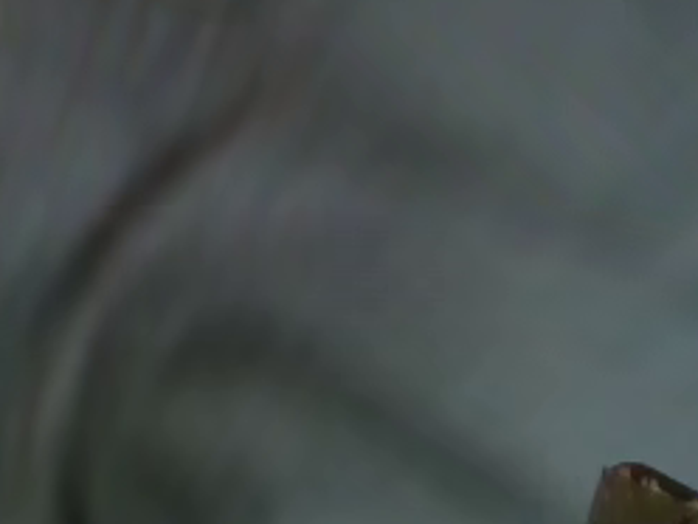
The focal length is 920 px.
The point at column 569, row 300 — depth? 0.211 metres
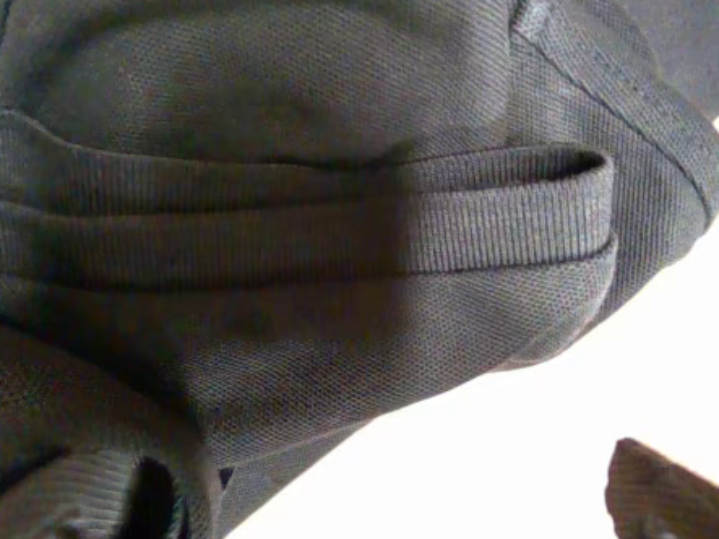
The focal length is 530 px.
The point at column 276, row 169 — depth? 0.094 metres
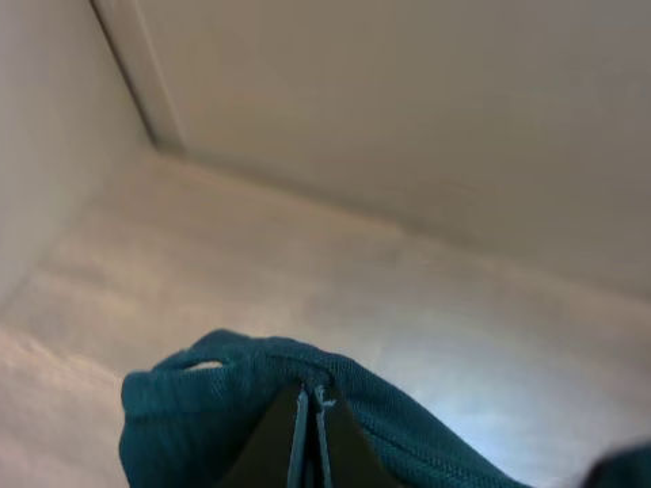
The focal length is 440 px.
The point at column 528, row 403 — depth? 0.583 metres
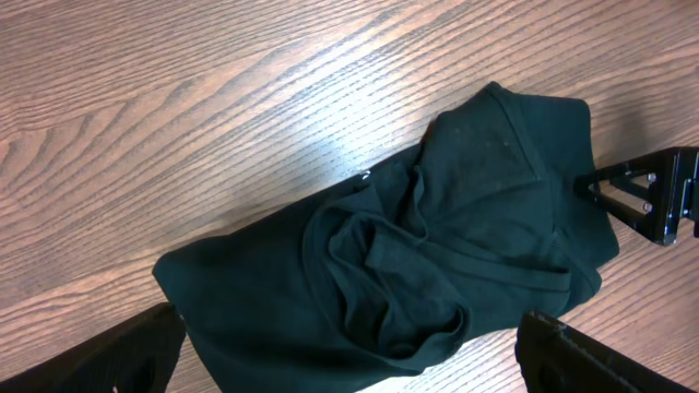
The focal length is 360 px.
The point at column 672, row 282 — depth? 0.353 metres
